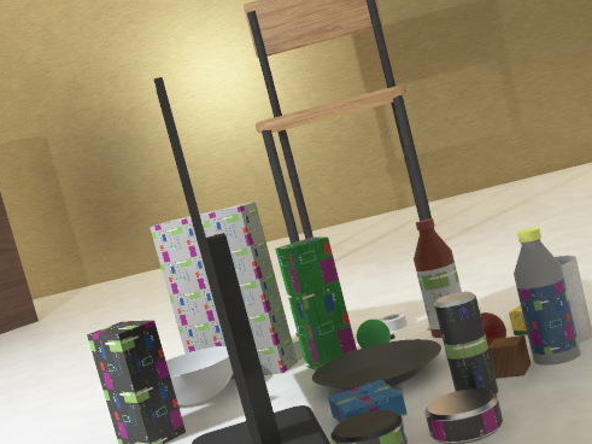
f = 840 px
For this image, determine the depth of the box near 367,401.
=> 107 cm
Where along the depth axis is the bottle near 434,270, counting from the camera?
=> 136 cm
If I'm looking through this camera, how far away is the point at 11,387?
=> 191 cm
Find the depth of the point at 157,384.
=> 121 cm
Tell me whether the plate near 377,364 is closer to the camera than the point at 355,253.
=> Yes
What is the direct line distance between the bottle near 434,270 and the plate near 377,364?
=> 18 cm
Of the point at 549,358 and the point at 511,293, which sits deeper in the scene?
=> The point at 511,293
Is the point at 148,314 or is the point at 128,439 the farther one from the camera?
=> The point at 148,314
